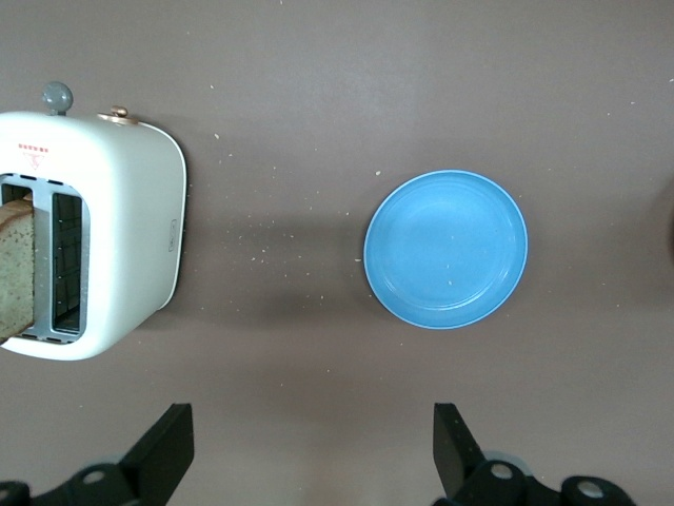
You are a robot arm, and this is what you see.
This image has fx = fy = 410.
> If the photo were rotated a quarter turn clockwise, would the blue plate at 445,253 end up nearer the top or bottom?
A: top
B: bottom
B
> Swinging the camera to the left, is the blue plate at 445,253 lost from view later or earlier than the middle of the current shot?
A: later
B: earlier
B
